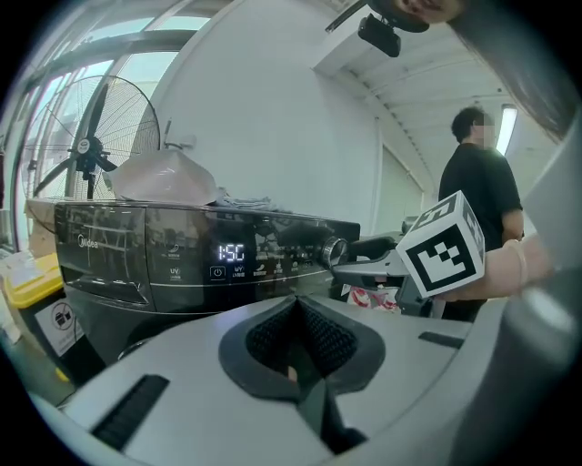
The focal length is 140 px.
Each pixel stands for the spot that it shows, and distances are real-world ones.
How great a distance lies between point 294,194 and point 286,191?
0.065 m

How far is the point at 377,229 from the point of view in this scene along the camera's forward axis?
197.4cm

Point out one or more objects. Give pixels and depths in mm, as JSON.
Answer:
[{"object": "lit display", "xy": [229, 253], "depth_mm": 157}]

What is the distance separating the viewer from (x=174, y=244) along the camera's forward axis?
0.404 ft

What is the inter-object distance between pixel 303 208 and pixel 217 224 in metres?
0.968

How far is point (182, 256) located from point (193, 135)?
2.972 feet

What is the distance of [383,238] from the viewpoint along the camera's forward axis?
0.664ft

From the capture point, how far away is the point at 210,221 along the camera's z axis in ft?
0.467

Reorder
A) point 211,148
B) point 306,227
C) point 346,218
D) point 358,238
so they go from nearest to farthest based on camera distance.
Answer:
1. point 306,227
2. point 358,238
3. point 211,148
4. point 346,218

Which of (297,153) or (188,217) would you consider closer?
(188,217)

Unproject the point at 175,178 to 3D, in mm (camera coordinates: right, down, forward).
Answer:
(-185, -82, 169)

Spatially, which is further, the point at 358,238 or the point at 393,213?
the point at 393,213

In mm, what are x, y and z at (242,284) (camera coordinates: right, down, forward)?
(-67, 70, 168)

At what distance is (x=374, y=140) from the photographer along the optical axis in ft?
4.789

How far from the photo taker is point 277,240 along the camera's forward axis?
0.618 feet

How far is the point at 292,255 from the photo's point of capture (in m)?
0.203

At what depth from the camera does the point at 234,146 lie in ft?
2.462

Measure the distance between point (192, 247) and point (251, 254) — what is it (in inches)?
2.81
